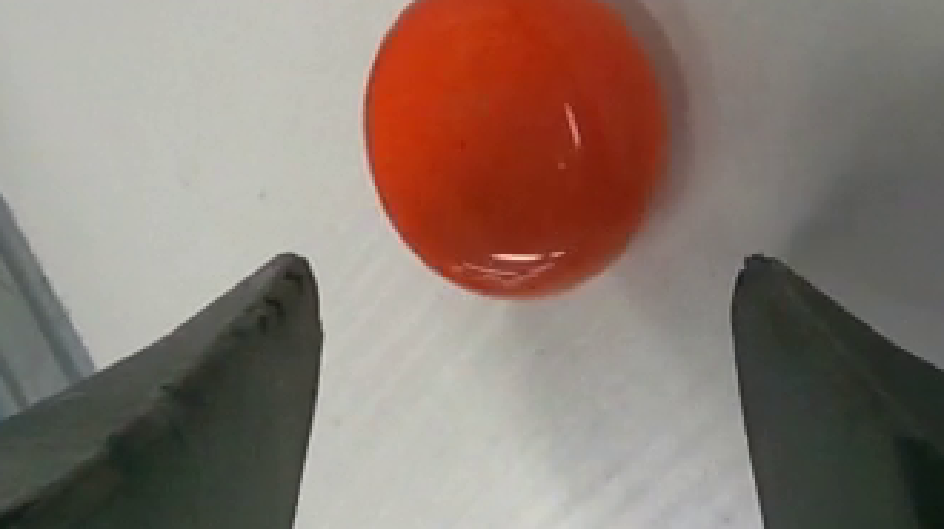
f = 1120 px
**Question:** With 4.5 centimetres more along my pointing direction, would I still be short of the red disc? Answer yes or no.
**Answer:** No

